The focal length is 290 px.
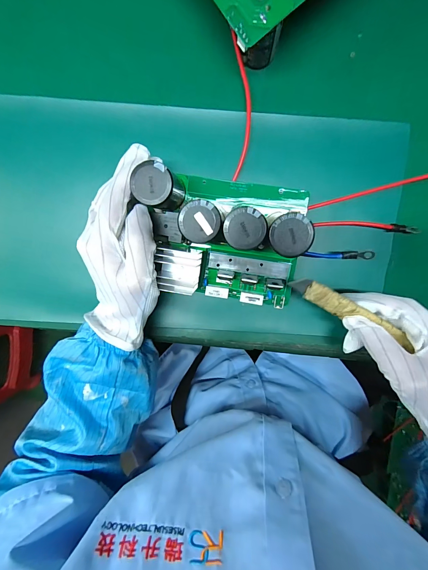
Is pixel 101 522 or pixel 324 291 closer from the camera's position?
pixel 101 522

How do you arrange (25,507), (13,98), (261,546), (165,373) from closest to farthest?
(261,546), (25,507), (13,98), (165,373)

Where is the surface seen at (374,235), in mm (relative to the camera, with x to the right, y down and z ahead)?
(166, -51, 298)

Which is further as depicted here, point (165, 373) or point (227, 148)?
point (165, 373)

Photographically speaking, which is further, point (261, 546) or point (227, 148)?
point (227, 148)

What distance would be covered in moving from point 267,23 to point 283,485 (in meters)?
0.351

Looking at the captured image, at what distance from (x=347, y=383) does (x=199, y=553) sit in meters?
0.301

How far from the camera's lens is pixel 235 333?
312mm

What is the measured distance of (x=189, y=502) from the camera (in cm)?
21.0

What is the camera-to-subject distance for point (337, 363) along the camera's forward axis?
1.371 feet

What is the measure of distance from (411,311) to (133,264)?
21.7cm

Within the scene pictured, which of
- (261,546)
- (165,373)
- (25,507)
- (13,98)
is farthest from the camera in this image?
(165,373)

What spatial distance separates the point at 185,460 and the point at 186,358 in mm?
214

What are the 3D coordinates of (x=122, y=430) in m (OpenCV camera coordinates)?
(-0.091, 0.144, 0.284)

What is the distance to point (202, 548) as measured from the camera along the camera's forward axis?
0.625 ft

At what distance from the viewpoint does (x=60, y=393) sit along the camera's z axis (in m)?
0.271

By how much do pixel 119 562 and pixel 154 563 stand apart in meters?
0.022

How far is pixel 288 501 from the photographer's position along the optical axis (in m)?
0.201

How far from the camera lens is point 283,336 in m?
0.311

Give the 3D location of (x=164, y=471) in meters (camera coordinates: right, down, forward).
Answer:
(-0.038, 0.145, 0.223)

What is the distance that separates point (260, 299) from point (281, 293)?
2.3 cm

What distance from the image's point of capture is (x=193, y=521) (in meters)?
0.202

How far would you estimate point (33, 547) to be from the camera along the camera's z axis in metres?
0.199
